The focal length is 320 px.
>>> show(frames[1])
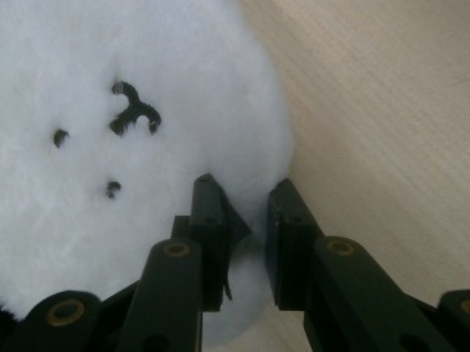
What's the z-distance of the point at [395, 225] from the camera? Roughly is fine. 11 centimeters
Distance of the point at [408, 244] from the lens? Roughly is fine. 11 centimeters
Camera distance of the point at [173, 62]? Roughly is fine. 9 centimeters
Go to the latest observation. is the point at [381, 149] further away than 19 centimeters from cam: no
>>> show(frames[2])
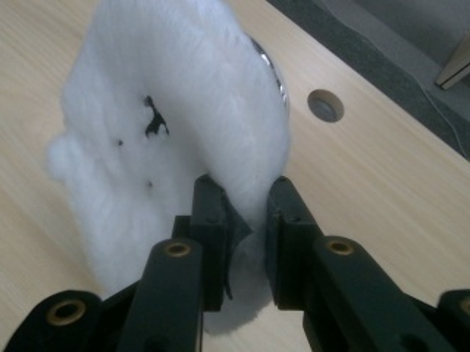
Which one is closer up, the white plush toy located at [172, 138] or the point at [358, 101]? the white plush toy located at [172, 138]
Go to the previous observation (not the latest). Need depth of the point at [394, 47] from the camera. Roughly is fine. 11 centimeters
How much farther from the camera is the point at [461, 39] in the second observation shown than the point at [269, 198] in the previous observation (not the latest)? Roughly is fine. 166 centimeters
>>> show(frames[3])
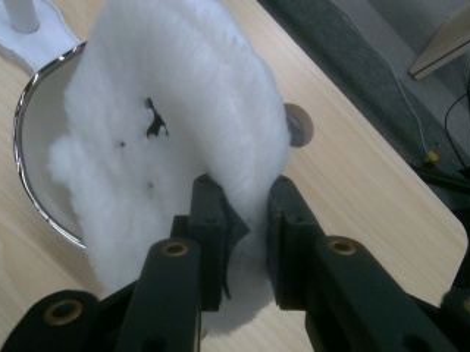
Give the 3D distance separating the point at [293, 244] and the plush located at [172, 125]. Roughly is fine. 5 centimeters
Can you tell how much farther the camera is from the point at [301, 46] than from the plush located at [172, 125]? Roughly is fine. 120 centimeters
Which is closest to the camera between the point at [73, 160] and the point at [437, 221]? the point at [73, 160]
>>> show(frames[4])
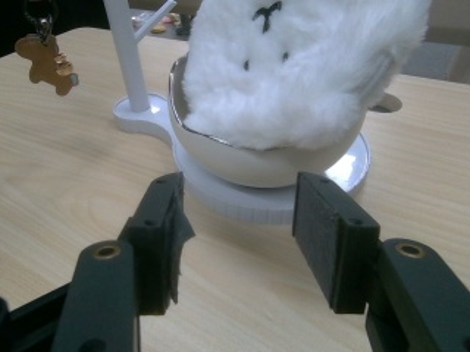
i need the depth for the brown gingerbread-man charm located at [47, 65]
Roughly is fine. 25 centimeters
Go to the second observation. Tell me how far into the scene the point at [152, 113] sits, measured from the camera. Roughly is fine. 11 centimeters
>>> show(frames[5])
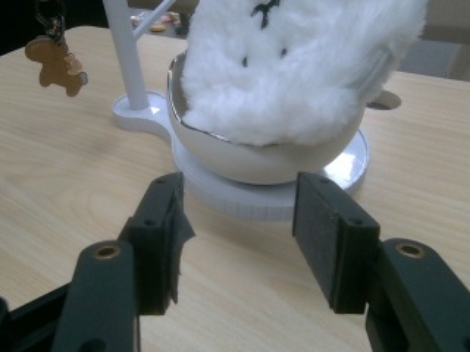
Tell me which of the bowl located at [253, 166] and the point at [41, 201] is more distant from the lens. the point at [41, 201]
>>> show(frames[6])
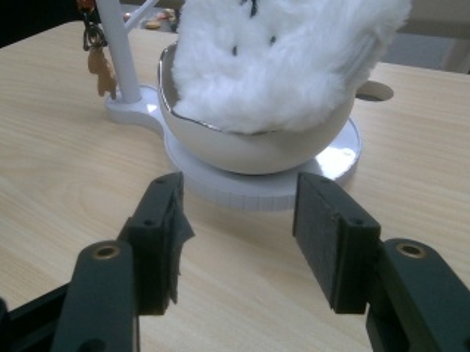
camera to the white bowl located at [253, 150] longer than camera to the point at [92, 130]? no
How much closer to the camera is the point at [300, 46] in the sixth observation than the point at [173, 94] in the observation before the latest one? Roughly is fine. 6 centimeters
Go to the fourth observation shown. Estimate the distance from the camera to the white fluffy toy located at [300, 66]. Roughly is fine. 16 centimeters
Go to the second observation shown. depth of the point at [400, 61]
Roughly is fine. 155 centimeters
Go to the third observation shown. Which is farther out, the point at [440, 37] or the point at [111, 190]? the point at [440, 37]
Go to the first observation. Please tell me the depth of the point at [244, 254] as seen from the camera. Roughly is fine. 9 centimeters
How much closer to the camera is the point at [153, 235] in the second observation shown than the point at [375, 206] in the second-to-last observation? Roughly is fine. 12 centimeters
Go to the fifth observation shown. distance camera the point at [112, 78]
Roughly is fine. 41 centimeters
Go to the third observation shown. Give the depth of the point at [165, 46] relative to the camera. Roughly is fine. 9 centimeters
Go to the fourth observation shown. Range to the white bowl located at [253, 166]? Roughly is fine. 19 centimeters
